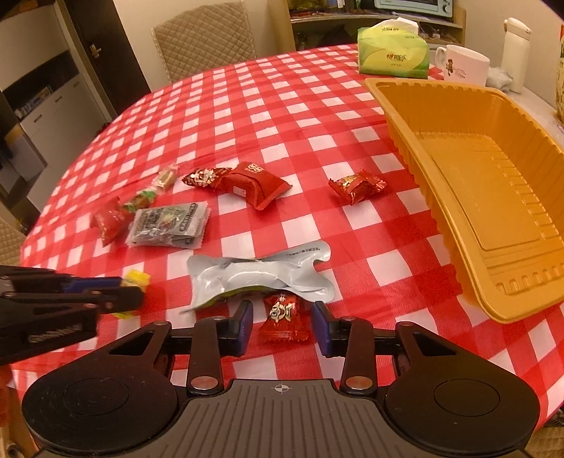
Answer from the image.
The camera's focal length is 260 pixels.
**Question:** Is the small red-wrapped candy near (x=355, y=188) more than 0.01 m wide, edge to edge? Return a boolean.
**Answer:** True

